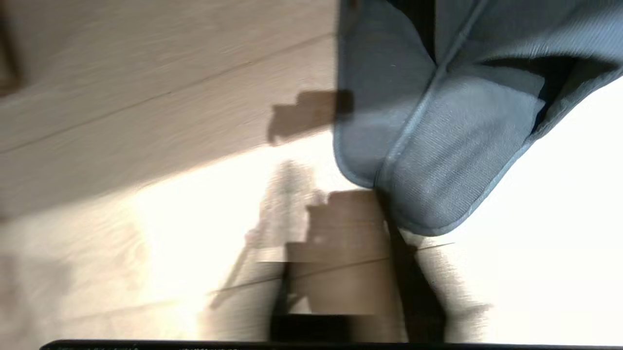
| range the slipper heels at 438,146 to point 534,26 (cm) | 8.8 |
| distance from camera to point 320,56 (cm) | 25.5 |
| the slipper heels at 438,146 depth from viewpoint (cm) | 22.3 |
